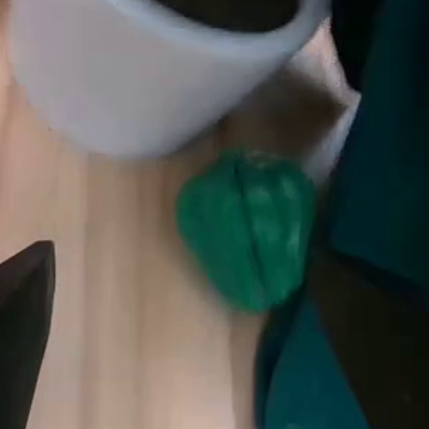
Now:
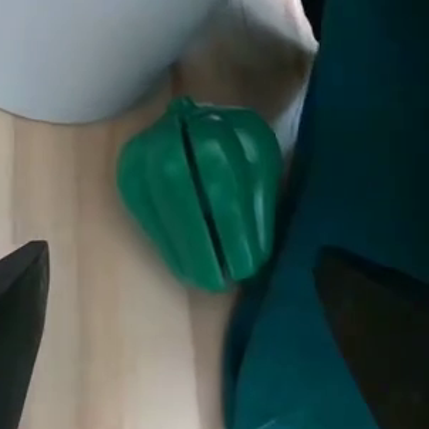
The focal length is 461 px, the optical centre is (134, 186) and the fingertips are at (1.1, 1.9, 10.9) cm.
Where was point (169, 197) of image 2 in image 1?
[221, 231]
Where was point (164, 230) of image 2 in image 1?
[214, 258]
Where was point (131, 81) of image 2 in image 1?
[186, 131]
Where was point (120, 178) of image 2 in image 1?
[178, 211]
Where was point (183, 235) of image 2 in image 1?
[232, 263]
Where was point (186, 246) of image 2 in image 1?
[234, 273]
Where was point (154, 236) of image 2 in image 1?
[205, 262]
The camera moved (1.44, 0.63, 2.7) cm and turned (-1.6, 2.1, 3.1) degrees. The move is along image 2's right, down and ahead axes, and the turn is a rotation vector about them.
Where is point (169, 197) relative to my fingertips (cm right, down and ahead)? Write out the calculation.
Same point in image 1: (221, 231)
Lens distortion: small
Corrected for the turn = (221, 231) rotated by (1.6, -2.1, -3.1) degrees = (205, 214)
Shift in x = 205 − 169 = 36 px
Pixels from centre = 205 − 134 = 71 px
Depth = (focal length × move right − pixels from centre × move ahead) / shift = (461 × 1.44 − 71 × 2.7) / 36 = (663.84 − 191.7) / 36 = 472.14 / 36 = 13.1 cm
Right of the camera = (x − centre x) × depth / focal length = (169 − 134) × 13.1 / 461 = 1.0 cm
Down from the camera = (y − centre y) × depth / focal length = (197 − 186) × 13.1 / 461 = 0.3 cm
From the fingertips = (right, down, depth) − fingertips = (1.0, 0.3, 13.1) − (1.1, 1.9, 10.9) = (-0.1, -1.6, 2.2) cm
Is that point where the fingertips would close? no
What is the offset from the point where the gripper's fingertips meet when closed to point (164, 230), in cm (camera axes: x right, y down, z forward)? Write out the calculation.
Same point in image 1: (214, 258)
Lens distortion: small
Corrected for the turn = (214, 258) rotated by (1.6, -2.1, -3.1) degrees = (200, 241)
Shift in x = 200 − 164 = 36 px
Pixels from centre = 200 − 134 = 66 px
Depth = (focal length × move right − pixels from centre × move ahead) / shift = (461 × 1.44 − 66 × 2.7) / 36 = (663.84 − 178.2) / 36 = 485.64 / 36 = 13.5 cm
Right of the camera = (x − centre x) × depth / focal length = (164 − 134) × 13.5 / 461 = 0.9 cm
Down from the camera = (y − centre y) × depth / focal length = (230 − 186) × 13.5 / 461 = 1.3 cm
From the fingertips = (right, down, depth) − fingertips = (0.9, 1.3, 13.5) − (1.1, 1.9, 10.9) = (-0.2, -0.6, 2.6) cm
Is that point where the fingertips would close? no
